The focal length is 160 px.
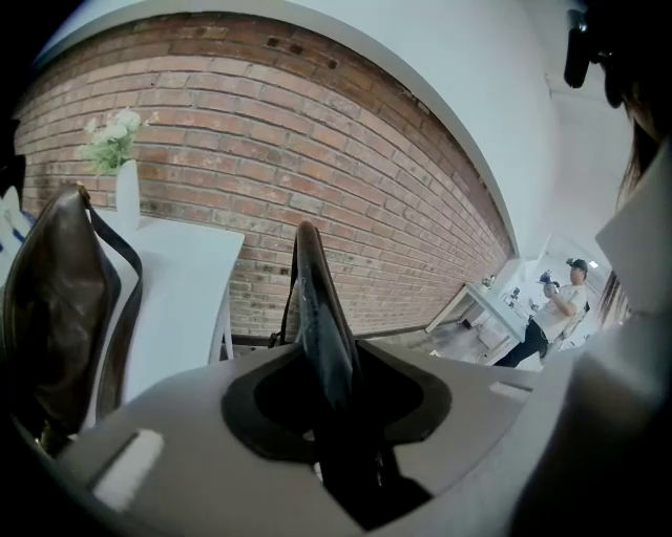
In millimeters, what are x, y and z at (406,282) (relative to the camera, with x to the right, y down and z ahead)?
(469, 115, 994)

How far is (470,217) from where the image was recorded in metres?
0.84

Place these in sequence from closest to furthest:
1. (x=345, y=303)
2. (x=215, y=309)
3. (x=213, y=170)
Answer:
(x=215, y=309), (x=213, y=170), (x=345, y=303)

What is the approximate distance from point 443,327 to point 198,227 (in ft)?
8.67

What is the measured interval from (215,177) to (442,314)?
2.13 meters

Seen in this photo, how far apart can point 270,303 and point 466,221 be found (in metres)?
1.28

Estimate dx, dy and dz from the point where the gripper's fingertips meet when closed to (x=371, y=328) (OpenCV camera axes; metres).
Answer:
(0.279, 0.464, 1.112)

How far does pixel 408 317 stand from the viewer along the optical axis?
52.65 inches

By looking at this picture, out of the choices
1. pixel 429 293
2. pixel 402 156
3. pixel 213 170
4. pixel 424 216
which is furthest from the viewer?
pixel 429 293

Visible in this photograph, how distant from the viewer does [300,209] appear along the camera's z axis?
1.728 ft

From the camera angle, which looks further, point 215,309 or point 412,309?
point 412,309

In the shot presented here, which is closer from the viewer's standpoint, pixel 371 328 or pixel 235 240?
pixel 235 240

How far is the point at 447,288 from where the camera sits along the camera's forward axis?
4.260 feet

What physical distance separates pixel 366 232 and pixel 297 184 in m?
0.34

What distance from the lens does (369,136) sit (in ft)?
1.45

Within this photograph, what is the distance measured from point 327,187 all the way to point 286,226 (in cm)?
19.8

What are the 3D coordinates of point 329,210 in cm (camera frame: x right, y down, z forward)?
(-2.4, -20.2, 56.1)

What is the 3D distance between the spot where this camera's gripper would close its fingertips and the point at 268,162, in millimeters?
517

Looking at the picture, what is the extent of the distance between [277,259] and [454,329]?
2594 mm

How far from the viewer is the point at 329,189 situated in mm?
516

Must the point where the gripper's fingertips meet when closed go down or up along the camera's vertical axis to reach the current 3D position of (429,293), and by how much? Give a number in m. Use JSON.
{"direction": "down", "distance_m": 0.180}

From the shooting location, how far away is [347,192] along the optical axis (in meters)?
0.54

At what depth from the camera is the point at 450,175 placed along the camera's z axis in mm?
616

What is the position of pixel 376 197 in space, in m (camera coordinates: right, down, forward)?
(0.159, -0.267, 0.585)

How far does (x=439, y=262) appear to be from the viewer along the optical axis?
99.1 centimetres

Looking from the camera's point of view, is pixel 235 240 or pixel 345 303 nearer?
pixel 235 240

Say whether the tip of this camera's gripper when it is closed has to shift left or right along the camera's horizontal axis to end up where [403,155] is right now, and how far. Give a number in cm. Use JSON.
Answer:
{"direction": "right", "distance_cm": 25.2}
